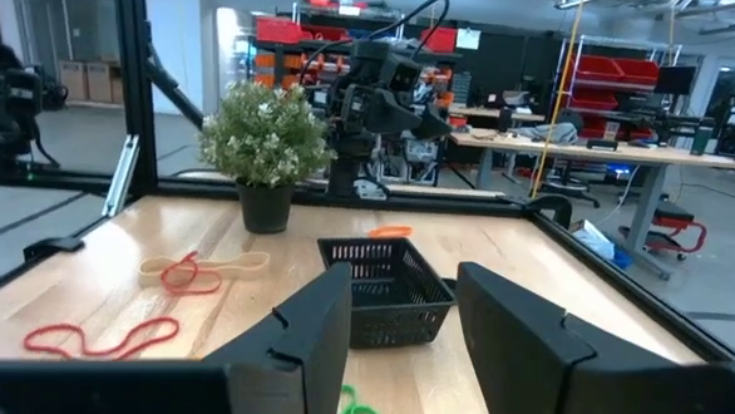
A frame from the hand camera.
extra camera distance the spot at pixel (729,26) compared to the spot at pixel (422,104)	3.71m
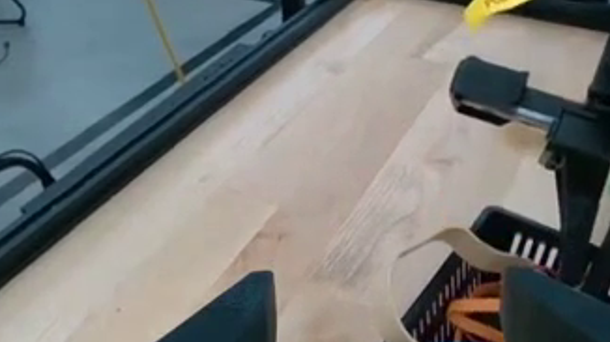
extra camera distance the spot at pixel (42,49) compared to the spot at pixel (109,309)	2.18m
